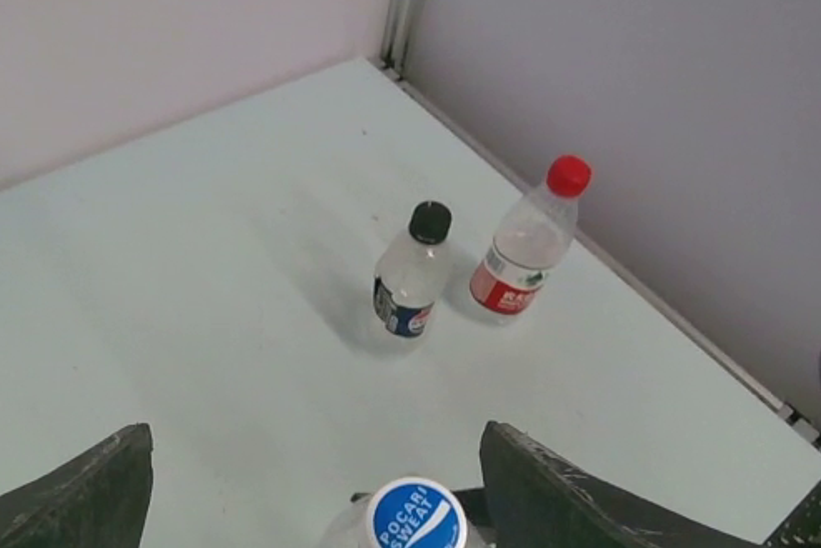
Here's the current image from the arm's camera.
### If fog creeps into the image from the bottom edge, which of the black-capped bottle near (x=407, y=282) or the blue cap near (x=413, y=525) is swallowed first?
The blue cap.

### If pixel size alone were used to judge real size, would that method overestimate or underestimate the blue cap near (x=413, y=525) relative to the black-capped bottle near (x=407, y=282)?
Overestimate.

